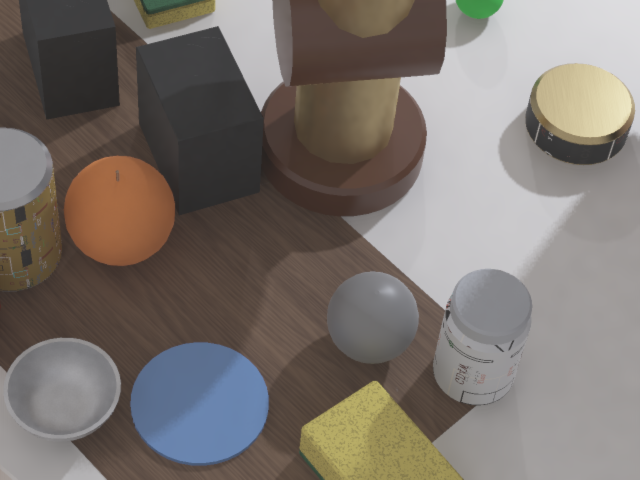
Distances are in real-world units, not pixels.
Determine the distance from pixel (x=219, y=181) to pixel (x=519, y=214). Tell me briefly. About 23.9 centimetres, straight-line.
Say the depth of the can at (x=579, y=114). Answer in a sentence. The can at (x=579, y=114) sits about 132.4 centimetres away.
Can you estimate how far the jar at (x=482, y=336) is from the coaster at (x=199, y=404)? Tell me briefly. Around 21.2 centimetres.
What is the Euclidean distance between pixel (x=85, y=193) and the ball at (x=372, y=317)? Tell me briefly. 22.9 centimetres or so.
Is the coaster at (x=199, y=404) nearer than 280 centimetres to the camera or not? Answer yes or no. Yes
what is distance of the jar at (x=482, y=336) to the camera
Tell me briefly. 112.7 centimetres from the camera.
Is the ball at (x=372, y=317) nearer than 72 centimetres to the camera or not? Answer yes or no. No
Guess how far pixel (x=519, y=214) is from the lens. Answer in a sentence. The camera is 130.7 centimetres from pixel (x=519, y=214).
